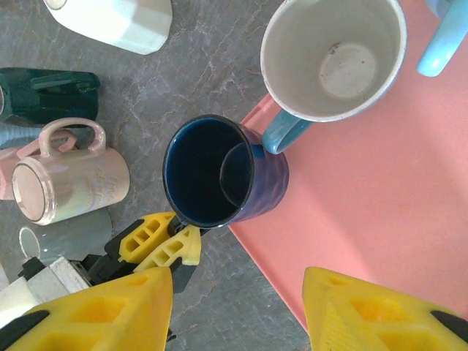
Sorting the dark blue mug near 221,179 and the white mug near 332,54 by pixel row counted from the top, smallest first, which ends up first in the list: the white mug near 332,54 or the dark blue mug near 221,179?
The white mug.

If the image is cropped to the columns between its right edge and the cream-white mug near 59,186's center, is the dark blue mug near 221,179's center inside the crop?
Yes.

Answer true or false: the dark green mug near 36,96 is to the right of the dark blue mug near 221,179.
False.

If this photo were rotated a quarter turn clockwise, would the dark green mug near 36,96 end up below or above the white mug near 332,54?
Above.

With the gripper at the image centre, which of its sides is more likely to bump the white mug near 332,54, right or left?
Right.

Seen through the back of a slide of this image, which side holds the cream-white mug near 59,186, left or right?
Right.

